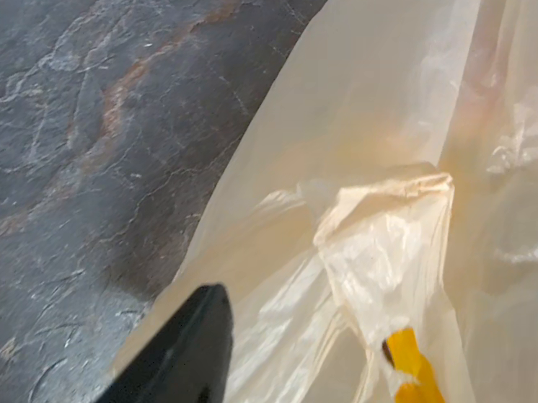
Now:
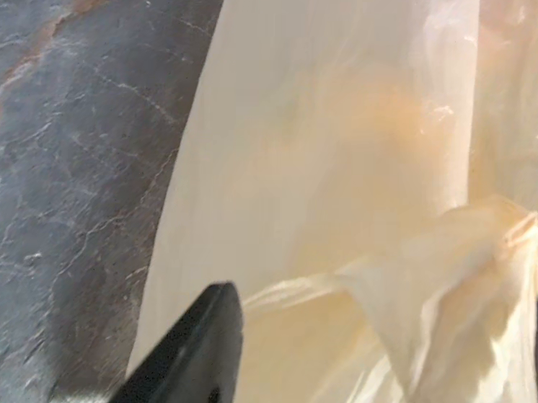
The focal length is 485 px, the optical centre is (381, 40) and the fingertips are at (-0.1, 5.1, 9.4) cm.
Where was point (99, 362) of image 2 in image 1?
[151, 272]
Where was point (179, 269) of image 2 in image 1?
[220, 218]
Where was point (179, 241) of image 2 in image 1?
[225, 198]
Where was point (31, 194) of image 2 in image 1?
[147, 132]
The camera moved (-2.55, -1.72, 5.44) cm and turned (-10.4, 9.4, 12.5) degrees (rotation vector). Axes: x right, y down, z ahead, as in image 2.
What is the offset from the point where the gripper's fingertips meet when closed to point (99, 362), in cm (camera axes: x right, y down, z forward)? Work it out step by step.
Same point in image 1: (151, 272)
Lens distortion: small
Without the rotation = (151, 272) rotated by (10.4, -9.4, -12.5) degrees = (117, 238)
Shift in y = 238 - 362 = -124 px
Pixels from centre = 238 - 40 = 198 px
Depth = (focal length · move down - pixels from centre · move ahead) / shift = (485 · (-1.72) - 198 · 5.44) / (-124) = (-834.2 - 1077.12) / (-124) = -1911.32 / (-124) = 15.4 cm
Right of the camera ≈ -9.0 cm
Down from the camera ≈ 9.6 cm
Offset = (right, down, depth) - fingertips = (-9.0, 9.6, 15.4) - (-0.1, 5.1, 9.4) = (-8.9, 4.5, 6.0) cm
Would the fingertips close on that exact spot? no
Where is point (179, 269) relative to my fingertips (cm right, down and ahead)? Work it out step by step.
Same point in image 1: (220, 218)
Lens distortion: small
Without the rotation = (220, 218) rotated by (10.4, -9.4, -12.5) degrees = (173, 171)
Shift in y = 171 - 269 = -98 px
Pixels from centre = 171 - 40 = 131 px
Depth = (focal length · move down - pixels from centre · move ahead) / shift = (485 · (-1.72) - 131 · 5.44) / (-98) = (-834.2 - 712.64) / (-98) = -1546.84 / (-98) = 15.8 cm
Right of the camera ≈ -6.6 cm
Down from the camera ≈ 7.0 cm
Offset = (right, down, depth) - fingertips = (-6.6, 7.0, 15.8) - (-0.1, 5.1, 9.4) = (-6.5, 1.9, 6.4) cm
Would the fingertips close on that exact spot? no
